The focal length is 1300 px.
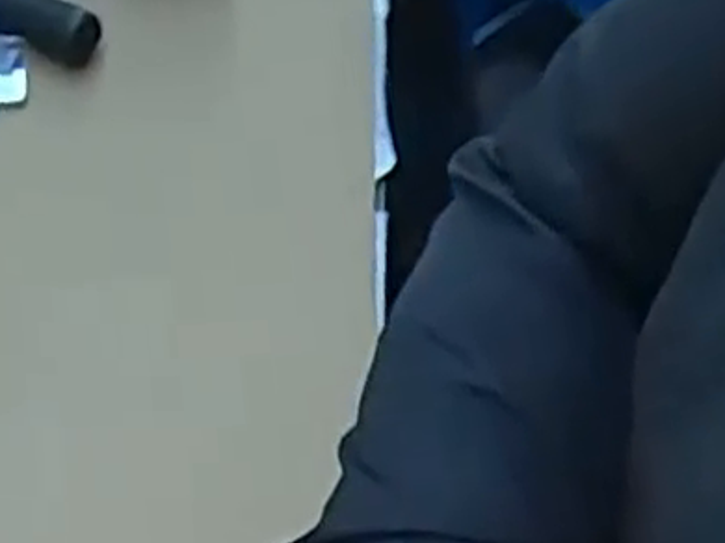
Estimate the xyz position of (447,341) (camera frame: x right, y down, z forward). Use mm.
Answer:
(23, 20, 373)

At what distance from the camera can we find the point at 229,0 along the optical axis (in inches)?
25.07

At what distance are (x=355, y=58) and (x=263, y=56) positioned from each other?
1.81 inches

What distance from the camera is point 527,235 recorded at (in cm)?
37.7

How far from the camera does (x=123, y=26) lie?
0.62 m

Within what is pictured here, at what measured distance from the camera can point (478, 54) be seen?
1505 mm

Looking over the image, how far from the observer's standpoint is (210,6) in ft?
2.08

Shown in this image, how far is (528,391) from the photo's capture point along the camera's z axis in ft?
1.17

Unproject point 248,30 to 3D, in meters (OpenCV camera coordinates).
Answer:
(-0.056, -0.117, 0.639)

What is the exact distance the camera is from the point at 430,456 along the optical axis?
13.67 inches

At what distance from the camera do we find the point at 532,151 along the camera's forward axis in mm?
379

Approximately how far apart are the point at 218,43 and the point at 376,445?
0.33 m

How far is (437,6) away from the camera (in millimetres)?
1352

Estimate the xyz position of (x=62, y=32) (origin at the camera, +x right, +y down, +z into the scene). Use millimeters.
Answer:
(-136, -109, 585)
